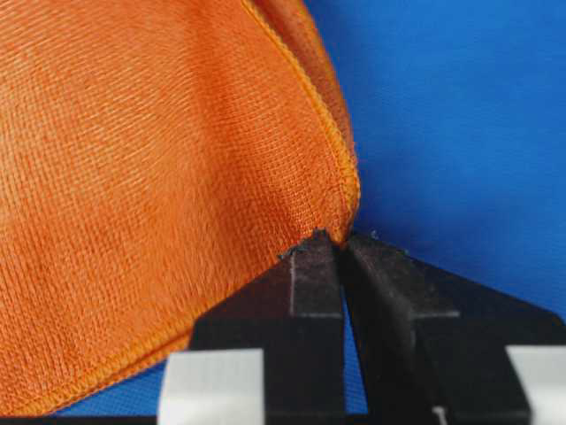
Checking: how far is the point at x=41, y=410 from my camera right now in cm? Digits only. 16.3
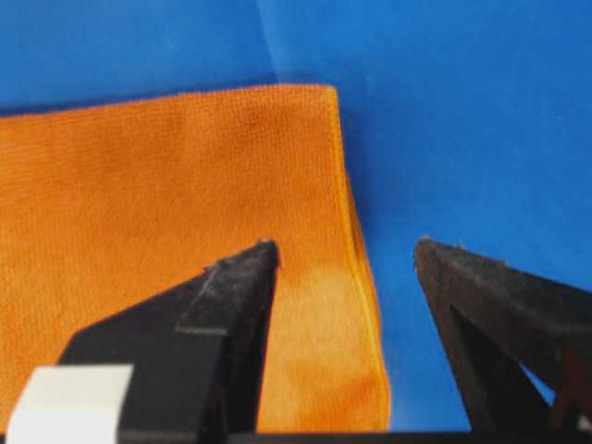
Checking: how far is the point at x=132, y=41 from my camera right now in cm? Digits only. 24.2
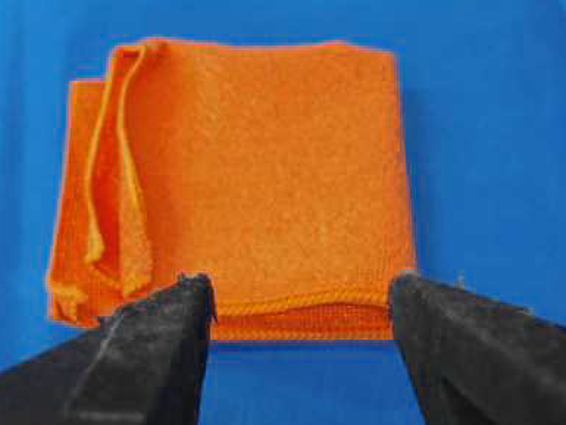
Checking: how far is the point at x=434, y=197 from my camera right now in cm? Digits only. 41.2
